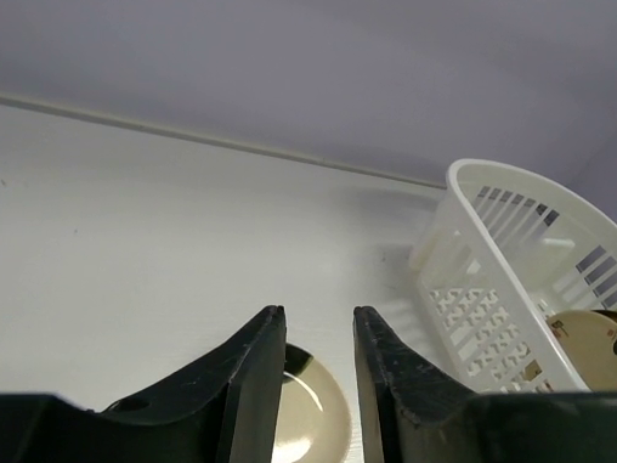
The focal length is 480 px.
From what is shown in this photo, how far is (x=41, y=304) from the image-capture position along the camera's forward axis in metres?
0.43

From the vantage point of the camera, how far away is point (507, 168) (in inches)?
25.37

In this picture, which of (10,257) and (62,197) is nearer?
(10,257)

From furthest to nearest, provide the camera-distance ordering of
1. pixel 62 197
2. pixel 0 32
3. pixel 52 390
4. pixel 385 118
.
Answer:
1. pixel 385 118
2. pixel 0 32
3. pixel 62 197
4. pixel 52 390

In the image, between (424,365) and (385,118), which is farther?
(385,118)

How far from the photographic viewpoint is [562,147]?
2.906 feet

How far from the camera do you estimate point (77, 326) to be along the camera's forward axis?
0.43 meters

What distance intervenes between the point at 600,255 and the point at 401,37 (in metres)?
0.44

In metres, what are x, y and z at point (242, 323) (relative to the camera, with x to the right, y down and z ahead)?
(-0.069, 0.097, 0.498)

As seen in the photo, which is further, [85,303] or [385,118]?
[385,118]

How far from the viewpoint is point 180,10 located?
595 millimetres

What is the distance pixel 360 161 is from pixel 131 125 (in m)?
0.36

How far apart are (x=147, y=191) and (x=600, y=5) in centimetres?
69.1

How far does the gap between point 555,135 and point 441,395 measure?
91.9cm

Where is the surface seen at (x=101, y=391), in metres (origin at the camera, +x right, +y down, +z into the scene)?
(-0.173, 0.134, 0.397)

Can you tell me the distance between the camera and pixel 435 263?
59.8 centimetres

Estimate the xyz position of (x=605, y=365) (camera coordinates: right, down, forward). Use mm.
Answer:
(327, 147, 493)

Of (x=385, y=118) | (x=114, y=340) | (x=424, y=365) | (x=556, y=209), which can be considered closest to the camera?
(x=424, y=365)

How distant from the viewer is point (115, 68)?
631 millimetres

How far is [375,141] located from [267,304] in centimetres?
38.3

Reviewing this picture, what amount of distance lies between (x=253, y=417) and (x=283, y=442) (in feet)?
1.17

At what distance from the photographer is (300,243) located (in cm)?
61.9

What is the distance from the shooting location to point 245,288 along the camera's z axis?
0.53 m
